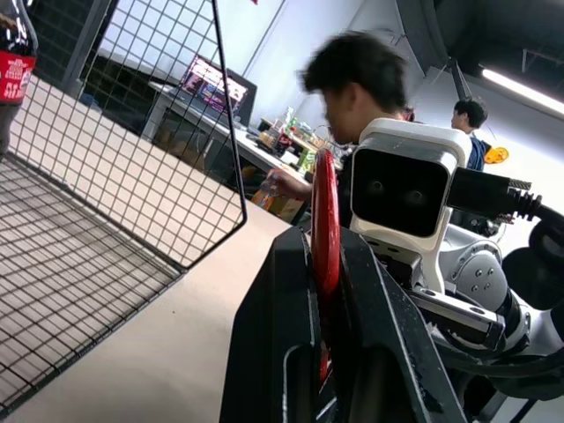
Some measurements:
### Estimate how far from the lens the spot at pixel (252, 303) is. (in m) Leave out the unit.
0.068

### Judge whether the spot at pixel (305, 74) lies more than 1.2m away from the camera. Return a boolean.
False

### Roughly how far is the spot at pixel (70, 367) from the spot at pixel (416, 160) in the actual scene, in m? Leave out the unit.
0.188

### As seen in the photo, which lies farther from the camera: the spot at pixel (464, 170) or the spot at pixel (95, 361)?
spot at pixel (95, 361)

